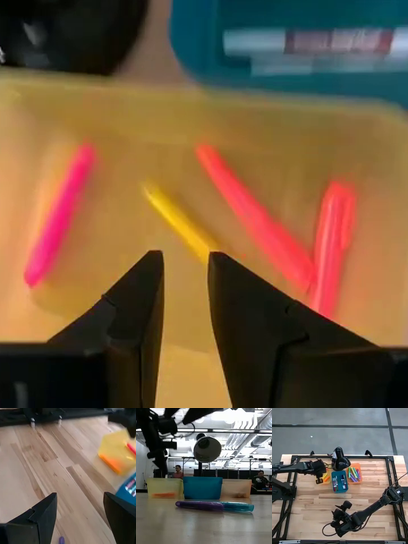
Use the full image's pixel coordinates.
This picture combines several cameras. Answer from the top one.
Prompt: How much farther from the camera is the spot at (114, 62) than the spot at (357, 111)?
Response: Something like 7.3 cm.

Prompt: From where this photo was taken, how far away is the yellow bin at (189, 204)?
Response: The depth is 20.2 cm.

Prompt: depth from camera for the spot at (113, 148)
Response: The camera is 20.9 cm from the spot at (113, 148).

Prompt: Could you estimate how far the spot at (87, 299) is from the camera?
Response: 20.4 cm.

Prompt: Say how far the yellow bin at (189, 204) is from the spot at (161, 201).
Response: Roughly 1.6 cm.

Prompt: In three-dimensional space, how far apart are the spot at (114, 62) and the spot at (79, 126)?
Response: About 4.1 cm apart.

